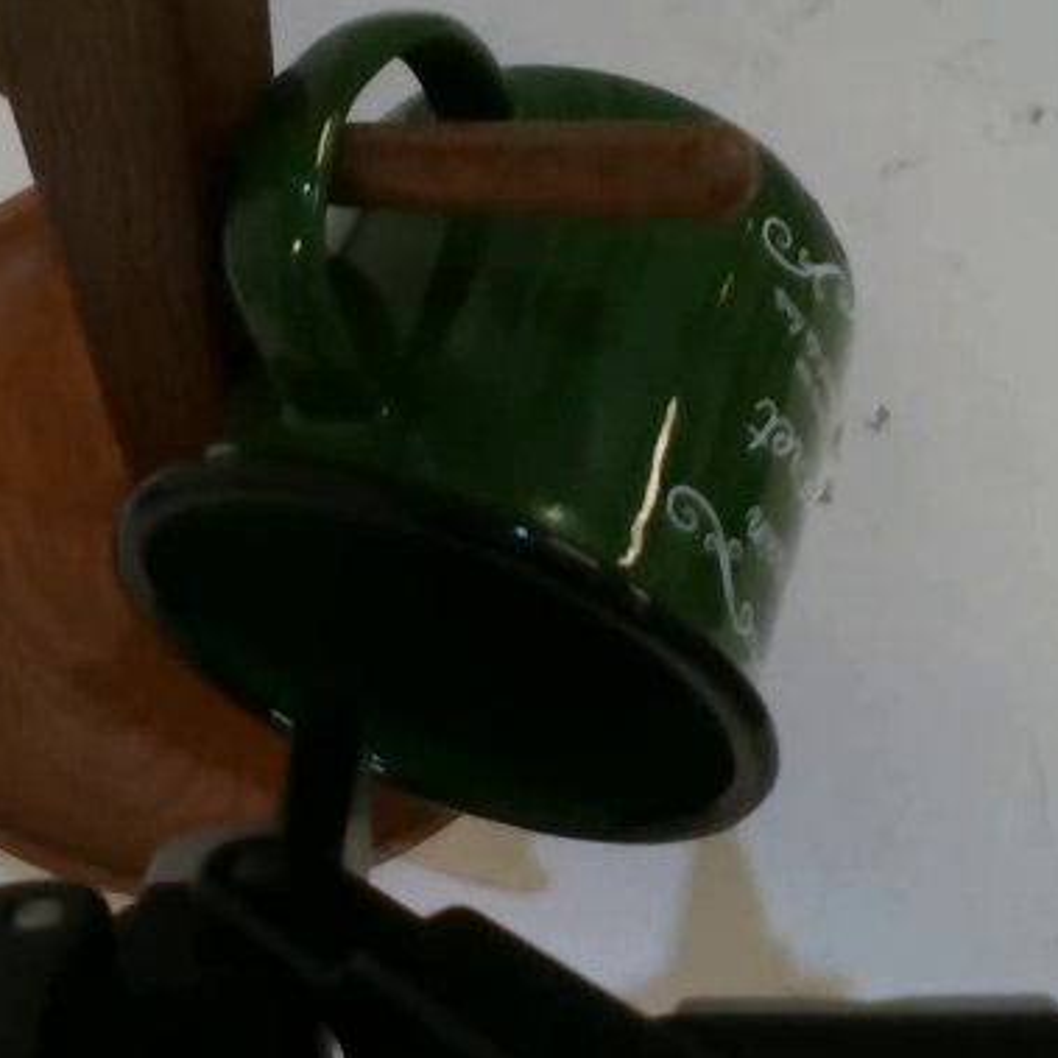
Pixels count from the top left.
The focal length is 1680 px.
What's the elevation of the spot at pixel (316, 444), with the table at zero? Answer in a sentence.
It's 13.2 centimeters up.
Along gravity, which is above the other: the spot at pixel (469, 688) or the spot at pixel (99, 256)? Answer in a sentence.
The spot at pixel (99, 256) is higher.
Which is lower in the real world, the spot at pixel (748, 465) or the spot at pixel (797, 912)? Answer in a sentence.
The spot at pixel (797, 912) is lower.
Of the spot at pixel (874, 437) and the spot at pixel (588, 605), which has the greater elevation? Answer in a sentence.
The spot at pixel (588, 605) is higher.
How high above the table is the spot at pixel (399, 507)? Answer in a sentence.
It's 13.4 centimeters up.
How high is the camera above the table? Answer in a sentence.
It's 31.0 centimeters up.
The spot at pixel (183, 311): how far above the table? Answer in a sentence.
Its height is 11.7 centimeters.
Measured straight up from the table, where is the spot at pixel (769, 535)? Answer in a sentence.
Its height is 11.5 centimeters.
